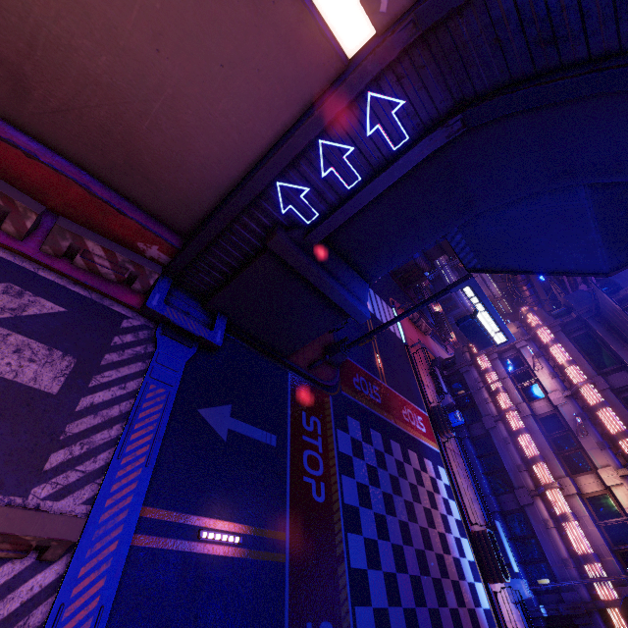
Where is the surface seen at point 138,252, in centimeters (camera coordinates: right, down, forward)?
(-516, -181, 926)

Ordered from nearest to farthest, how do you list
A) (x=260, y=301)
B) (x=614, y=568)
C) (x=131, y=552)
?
1. (x=131, y=552)
2. (x=260, y=301)
3. (x=614, y=568)

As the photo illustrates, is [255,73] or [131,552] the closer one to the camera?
[131,552]

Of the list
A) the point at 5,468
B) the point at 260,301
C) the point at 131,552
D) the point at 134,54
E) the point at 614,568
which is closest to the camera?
the point at 5,468

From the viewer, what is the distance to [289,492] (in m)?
9.60

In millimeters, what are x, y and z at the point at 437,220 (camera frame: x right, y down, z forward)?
(3566, -2714, 9094)

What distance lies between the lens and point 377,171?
7996 mm

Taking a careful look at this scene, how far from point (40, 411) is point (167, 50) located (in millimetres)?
7677

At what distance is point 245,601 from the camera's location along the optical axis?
23.2ft

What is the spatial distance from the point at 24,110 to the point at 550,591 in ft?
98.3

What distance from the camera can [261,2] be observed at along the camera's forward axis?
609cm

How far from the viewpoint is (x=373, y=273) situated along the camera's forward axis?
1034 cm

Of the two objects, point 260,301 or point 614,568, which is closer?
point 260,301

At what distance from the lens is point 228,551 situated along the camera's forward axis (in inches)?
289

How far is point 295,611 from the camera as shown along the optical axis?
7836 mm

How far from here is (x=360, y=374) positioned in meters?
17.6

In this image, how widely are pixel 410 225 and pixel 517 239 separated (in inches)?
191

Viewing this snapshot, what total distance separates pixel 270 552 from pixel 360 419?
7777 mm

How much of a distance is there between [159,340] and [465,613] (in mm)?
16873

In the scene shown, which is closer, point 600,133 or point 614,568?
point 600,133

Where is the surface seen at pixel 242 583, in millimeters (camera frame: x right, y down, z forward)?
(-1638, 6202, 7230)

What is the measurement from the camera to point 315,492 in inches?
410

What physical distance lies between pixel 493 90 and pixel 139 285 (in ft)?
31.4
